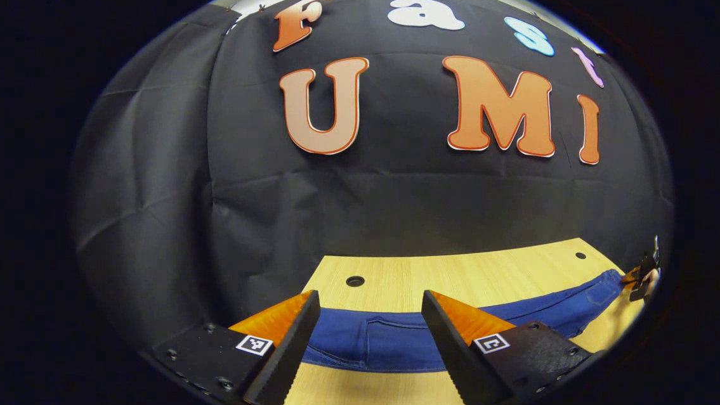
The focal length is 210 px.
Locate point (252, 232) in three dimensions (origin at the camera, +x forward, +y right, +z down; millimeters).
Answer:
(626, -372, 116)

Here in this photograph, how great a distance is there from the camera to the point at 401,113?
473 millimetres

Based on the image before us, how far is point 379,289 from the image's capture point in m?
0.522

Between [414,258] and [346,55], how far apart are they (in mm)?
766

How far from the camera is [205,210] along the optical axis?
529 millimetres

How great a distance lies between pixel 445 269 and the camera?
0.580 metres

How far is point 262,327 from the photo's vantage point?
85mm

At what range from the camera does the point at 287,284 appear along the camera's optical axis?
0.696 m

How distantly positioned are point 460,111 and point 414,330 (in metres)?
0.601

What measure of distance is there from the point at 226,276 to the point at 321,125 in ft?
2.236

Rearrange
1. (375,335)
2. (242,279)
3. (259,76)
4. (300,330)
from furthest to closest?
(242,279), (259,76), (375,335), (300,330)

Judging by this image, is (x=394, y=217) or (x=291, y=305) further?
(x=394, y=217)

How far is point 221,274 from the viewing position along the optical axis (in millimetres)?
576

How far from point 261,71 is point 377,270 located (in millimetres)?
817

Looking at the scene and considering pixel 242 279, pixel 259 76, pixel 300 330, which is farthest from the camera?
pixel 242 279

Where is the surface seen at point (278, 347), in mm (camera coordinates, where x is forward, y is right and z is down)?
(68, -41, 79)

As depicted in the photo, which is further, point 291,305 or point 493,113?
point 493,113

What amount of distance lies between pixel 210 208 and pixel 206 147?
8.99 inches

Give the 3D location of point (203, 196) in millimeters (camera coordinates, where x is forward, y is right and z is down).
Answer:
(516, -511, -28)

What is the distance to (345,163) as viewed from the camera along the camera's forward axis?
55.7cm

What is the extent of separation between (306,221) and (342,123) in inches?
14.53

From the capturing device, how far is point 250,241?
0.627 m

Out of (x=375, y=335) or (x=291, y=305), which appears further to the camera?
(x=375, y=335)
